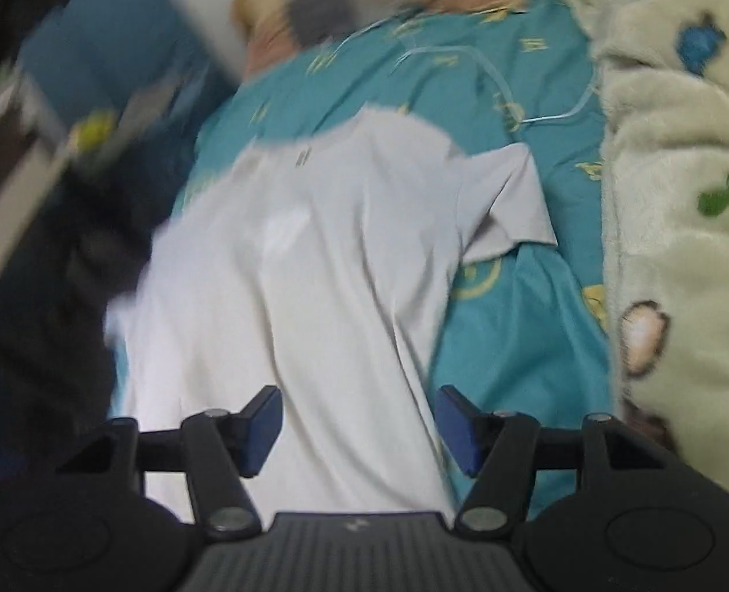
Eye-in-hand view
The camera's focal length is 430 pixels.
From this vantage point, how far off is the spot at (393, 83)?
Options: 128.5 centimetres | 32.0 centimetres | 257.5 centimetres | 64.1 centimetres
64.1 centimetres
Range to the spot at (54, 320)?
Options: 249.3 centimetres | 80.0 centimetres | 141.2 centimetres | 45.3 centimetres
141.2 centimetres
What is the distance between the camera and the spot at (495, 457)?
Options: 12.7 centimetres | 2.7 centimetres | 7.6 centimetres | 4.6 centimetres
7.6 centimetres
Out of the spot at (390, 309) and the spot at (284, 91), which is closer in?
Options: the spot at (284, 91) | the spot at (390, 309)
the spot at (390, 309)
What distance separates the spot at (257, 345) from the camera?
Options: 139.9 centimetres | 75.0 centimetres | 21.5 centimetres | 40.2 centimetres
40.2 centimetres
